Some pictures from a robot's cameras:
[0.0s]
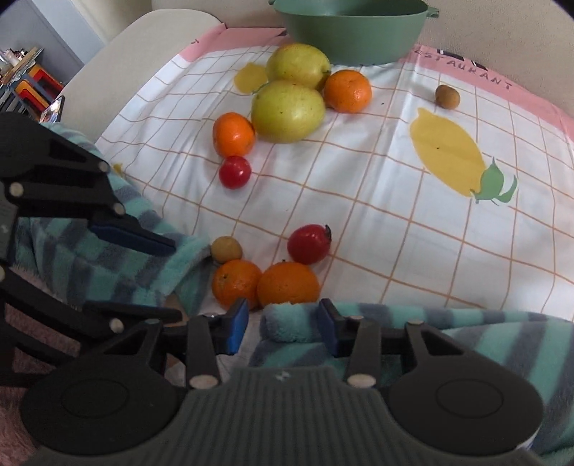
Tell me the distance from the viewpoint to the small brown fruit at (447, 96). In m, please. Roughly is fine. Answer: 0.21 m.
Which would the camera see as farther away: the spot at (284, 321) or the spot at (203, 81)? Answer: The spot at (203, 81).
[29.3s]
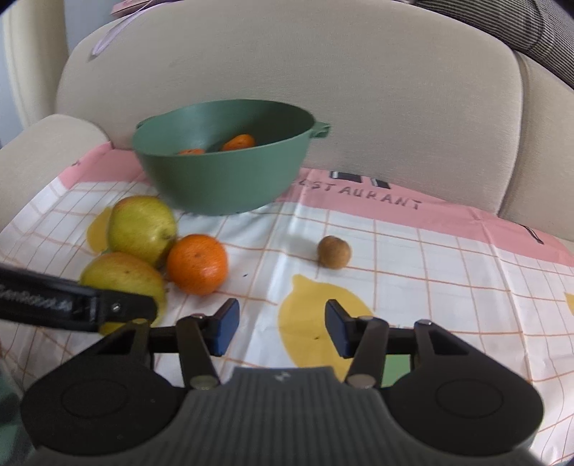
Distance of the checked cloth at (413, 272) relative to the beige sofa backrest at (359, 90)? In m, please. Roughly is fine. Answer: 0.25 m.
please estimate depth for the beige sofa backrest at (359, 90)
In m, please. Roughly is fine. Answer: 0.31 m.
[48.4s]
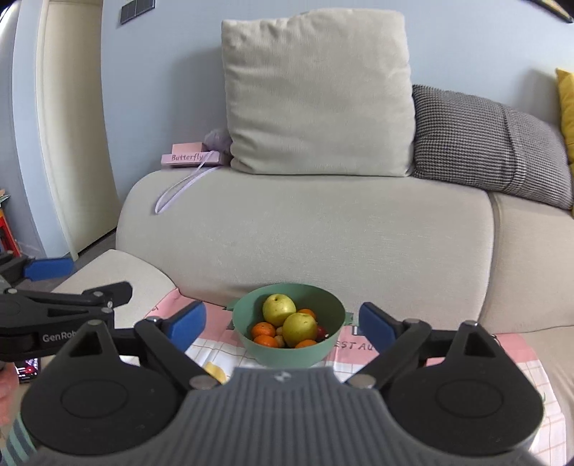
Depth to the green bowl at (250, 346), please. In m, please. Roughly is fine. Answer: 0.38 m.
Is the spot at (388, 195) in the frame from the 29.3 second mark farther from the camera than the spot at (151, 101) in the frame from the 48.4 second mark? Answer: No.
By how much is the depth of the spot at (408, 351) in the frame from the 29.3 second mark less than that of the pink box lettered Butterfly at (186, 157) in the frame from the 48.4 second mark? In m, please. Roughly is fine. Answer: 0.60 m.
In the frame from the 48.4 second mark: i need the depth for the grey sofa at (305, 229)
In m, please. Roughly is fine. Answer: 0.54 m.
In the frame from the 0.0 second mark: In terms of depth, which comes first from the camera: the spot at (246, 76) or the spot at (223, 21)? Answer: The spot at (246, 76).
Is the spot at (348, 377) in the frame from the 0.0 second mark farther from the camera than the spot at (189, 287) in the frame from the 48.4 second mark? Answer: No.
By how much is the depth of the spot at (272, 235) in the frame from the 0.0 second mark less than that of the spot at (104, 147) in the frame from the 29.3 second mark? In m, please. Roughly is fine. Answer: 0.20 m.
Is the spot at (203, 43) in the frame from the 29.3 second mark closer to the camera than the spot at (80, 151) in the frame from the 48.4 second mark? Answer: Yes.
